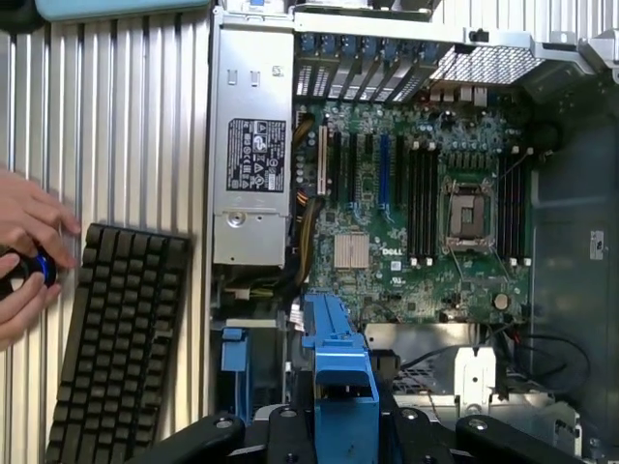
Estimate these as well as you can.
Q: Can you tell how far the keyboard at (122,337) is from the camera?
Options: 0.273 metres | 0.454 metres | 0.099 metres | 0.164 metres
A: 0.454 metres
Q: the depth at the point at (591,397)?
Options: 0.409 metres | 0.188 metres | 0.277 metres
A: 0.409 metres
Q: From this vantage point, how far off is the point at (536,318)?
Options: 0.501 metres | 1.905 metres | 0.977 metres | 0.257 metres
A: 0.501 metres
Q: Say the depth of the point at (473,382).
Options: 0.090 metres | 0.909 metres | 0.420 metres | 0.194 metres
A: 0.420 metres
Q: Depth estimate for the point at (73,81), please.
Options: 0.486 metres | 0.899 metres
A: 0.486 metres
